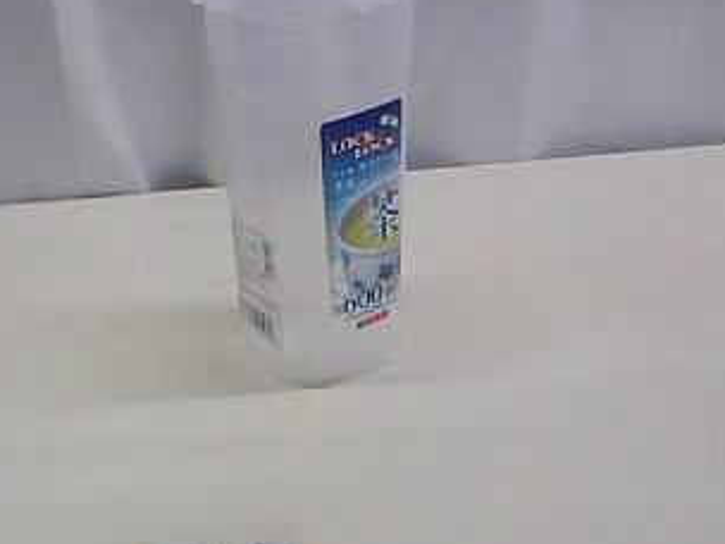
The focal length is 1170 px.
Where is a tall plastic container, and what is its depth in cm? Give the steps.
Pixel: (311, 163)
Edges: (220, 161), (406, 161)
Span in the image = 406 - 220 = 186 px
Real span ≈ 7.3 cm
Distance from the camera = focal length * real span / span in the image = 1170 * 7.3 / 186 = 45.9 cm
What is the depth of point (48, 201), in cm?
68.6
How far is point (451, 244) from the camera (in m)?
0.599
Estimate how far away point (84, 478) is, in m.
0.456
